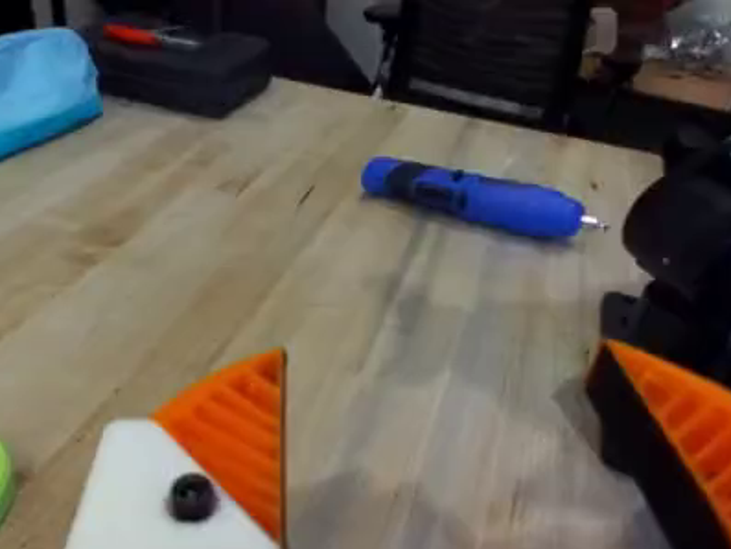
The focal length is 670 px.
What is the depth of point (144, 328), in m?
0.467
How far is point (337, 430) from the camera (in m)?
0.402
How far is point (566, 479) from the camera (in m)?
0.386
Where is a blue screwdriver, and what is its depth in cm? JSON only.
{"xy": [531, 210], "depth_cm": 59.5}
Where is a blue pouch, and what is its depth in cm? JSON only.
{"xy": [8, 94], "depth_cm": 66.4}
